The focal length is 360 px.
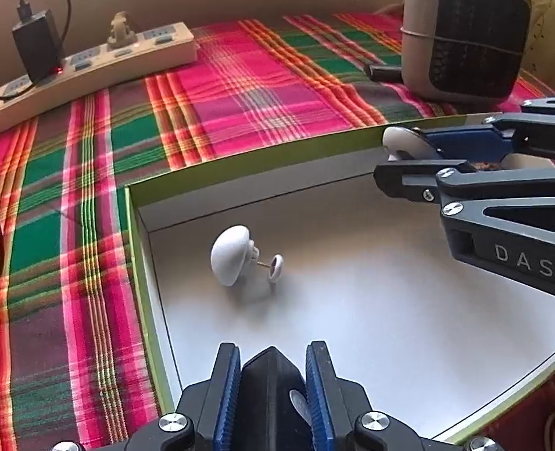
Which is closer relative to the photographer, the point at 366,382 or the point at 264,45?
the point at 366,382

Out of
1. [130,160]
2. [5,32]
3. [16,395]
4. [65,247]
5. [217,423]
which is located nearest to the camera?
[217,423]

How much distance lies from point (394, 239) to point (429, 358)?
0.213 ft

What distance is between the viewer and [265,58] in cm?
33.0

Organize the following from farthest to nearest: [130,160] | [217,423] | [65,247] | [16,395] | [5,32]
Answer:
[5,32] > [130,160] > [65,247] > [16,395] > [217,423]

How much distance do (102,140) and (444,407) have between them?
10.69 inches

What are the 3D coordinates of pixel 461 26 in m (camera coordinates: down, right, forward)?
(-0.158, 0.141, 0.221)

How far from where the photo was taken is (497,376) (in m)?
0.130

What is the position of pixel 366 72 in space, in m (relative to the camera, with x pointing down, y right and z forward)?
(-0.147, 0.084, 0.312)

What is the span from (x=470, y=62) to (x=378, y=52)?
0.438 feet

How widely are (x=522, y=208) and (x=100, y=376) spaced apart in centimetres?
17.1

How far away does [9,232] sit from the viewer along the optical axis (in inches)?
7.34

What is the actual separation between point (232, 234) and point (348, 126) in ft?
0.466

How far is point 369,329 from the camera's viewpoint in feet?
0.486

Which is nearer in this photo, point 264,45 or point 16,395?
point 16,395

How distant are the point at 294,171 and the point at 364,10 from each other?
45.9 cm

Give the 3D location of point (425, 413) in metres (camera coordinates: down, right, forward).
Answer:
(0.075, 0.061, 0.123)

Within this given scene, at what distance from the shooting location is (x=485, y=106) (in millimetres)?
279

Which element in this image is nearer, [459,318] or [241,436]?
[241,436]

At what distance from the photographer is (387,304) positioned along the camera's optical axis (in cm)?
15.6

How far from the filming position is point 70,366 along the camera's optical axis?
0.443 feet

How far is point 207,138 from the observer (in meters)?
0.236

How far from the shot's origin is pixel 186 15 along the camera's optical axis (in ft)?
1.427
